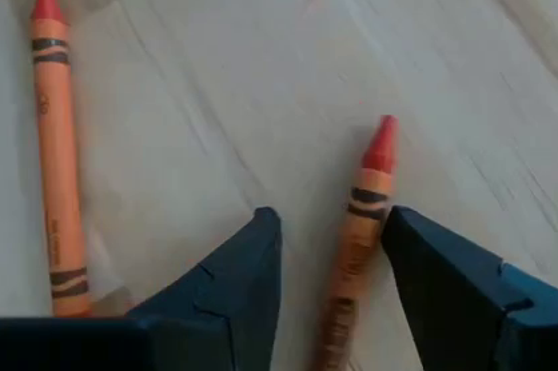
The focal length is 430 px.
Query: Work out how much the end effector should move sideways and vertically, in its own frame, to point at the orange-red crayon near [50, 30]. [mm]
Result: 78 mm to the left / 46 mm up.
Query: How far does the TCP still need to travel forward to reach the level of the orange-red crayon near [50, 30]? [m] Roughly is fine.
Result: 0.02 m.
